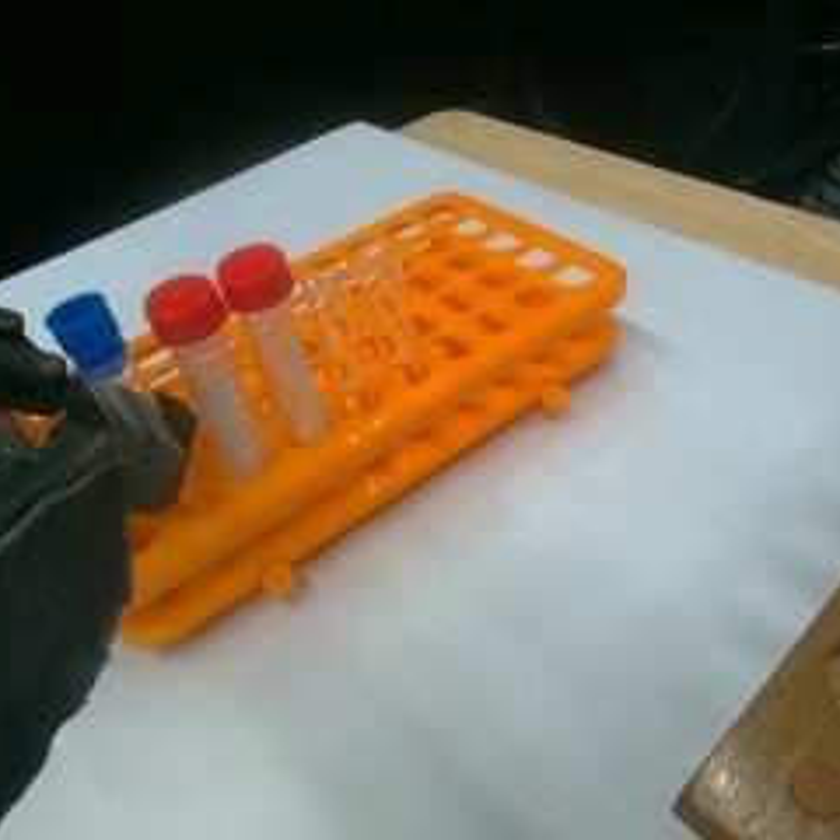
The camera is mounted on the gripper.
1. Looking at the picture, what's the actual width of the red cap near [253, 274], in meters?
0.020 m
